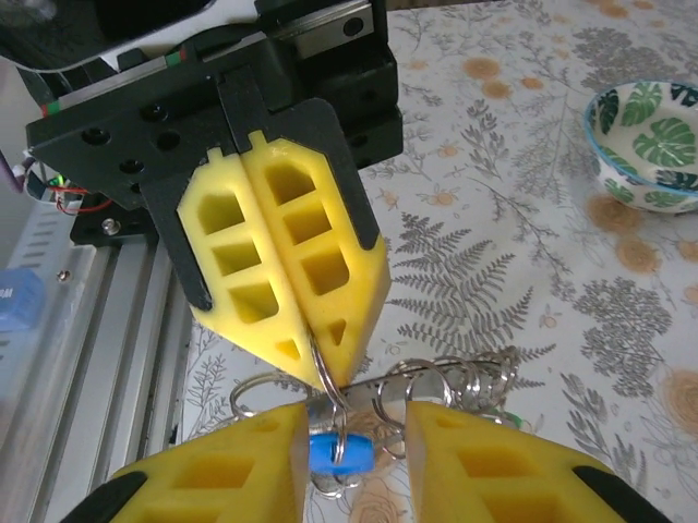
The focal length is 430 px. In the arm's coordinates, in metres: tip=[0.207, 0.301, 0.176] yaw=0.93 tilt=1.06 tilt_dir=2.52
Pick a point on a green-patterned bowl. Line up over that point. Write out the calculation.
Green-patterned bowl: pixel (646, 142)
Going straight down, the gripper lands at: (365, 506)
Offset right in the image ≈ 0.241 m
Offset up in the image ≈ 0.254 m
Image right, in the arm's axes = (cos(yaw), sin(yaw)) = (cos(0.93), sin(0.93)) = (0.598, 0.802)
Image up, in the arm's axes = (-sin(yaw), cos(yaw)) = (-0.802, 0.598)
Move = offset right × image right + offset up × image up = 0.241 × (0.598, 0.802) + 0.254 × (-0.802, 0.598) = (-0.060, 0.345) m
Target = tip + move = (0.207, 0.301) + (-0.060, 0.345) = (0.147, 0.646) m
Length of the move = √((-0.060)² + 0.345²) = 0.350 m
Lined up already (within 0.02 m)? 0.350 ≥ 0.02, so no
